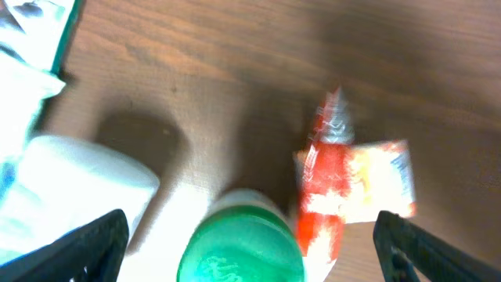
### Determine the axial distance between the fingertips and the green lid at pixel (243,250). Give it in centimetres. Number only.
1.7

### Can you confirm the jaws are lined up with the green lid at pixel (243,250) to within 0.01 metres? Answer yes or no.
no

